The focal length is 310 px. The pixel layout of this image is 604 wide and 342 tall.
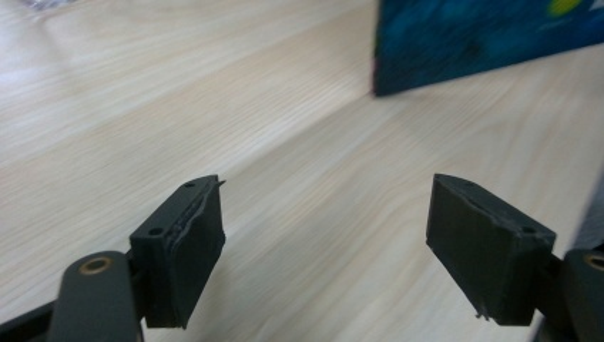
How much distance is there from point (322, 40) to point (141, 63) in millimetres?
109

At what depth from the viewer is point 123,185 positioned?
0.425 ft

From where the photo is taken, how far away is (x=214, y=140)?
5.88 inches

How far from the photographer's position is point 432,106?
194mm

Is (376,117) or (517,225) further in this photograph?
(376,117)

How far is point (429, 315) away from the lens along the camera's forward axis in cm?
13.0

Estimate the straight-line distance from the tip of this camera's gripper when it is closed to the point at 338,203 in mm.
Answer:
35

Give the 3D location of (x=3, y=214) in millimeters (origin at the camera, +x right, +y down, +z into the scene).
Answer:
(-112, 16, 115)

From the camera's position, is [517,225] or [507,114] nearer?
[517,225]

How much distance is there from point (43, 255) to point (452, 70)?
0.236 m

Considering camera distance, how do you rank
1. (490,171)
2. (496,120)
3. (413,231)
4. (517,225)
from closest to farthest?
(517,225) → (413,231) → (490,171) → (496,120)

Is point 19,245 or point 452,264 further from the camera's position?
point 19,245

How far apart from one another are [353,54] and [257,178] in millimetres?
112

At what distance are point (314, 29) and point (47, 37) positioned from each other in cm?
14.9

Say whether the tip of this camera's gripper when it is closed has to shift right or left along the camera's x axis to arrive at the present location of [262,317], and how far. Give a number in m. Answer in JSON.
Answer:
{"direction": "left", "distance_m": 0.024}

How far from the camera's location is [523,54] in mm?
232

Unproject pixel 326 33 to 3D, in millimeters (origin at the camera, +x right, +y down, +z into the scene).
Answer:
(16, -92, 206)

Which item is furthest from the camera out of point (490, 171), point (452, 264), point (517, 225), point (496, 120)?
point (496, 120)

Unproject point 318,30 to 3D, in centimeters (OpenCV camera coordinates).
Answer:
(1.1, -9.4, 20.6)

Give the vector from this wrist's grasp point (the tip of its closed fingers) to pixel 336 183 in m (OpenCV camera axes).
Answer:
(0.007, -0.002, 0.039)

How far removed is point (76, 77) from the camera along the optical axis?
0.492 feet

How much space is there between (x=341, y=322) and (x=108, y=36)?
18.5 cm

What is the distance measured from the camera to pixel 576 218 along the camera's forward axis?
17.2cm

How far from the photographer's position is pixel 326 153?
0.159 m

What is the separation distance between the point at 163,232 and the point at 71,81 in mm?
131

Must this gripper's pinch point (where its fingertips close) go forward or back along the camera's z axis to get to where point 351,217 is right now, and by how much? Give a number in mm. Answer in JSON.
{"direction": "forward", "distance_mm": 31}

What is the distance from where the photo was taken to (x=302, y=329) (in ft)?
0.386
